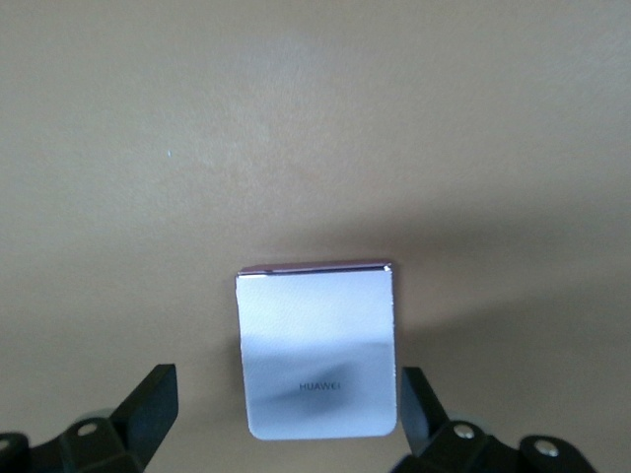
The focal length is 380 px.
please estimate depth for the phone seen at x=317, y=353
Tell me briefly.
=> The phone seen at x=317, y=353 sits about 18.0 centimeters away.
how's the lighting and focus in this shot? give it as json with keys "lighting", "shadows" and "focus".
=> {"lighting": "dim and uneven", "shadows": "soft shadows on the surface", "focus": "slightly soft"}
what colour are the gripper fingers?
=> the gripper fingers are black.
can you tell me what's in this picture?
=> a shiny, pale, squarish object with huawei written on it sits on a plain beige surface, with two gripper fingers at the bottom corners of the view.
